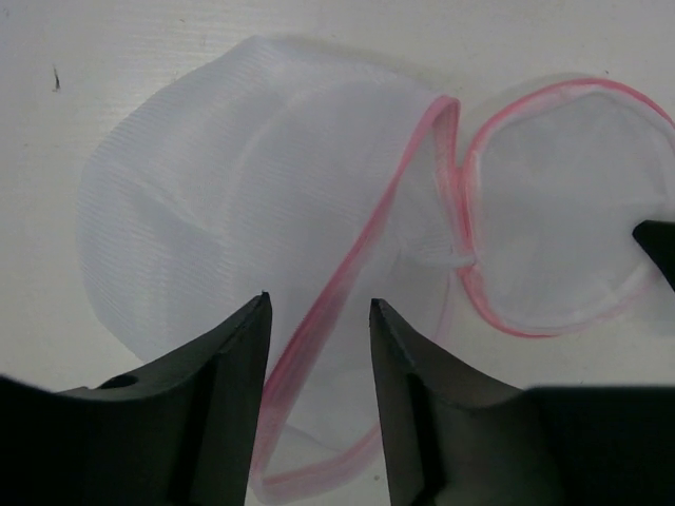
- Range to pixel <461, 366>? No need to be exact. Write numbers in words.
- Nine centimetres.
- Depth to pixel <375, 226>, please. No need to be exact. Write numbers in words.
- Twenty-six centimetres.
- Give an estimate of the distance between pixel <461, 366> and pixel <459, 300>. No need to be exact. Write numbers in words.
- Nineteen centimetres.
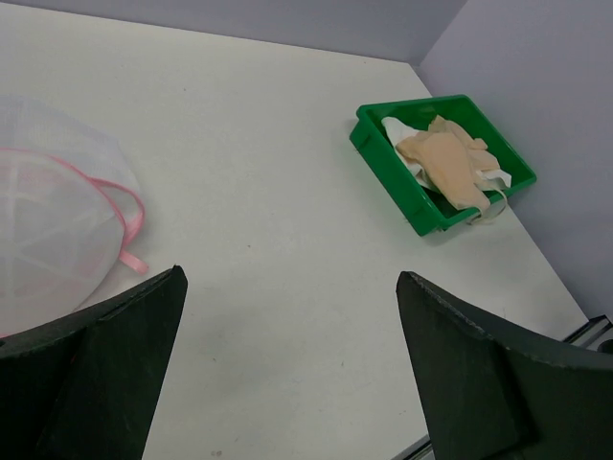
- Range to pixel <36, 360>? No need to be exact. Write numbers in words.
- Seven centimetres.
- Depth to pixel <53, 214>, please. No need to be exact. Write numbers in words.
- Thirty centimetres.
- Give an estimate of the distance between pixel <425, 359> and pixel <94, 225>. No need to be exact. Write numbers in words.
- Thirty centimetres.
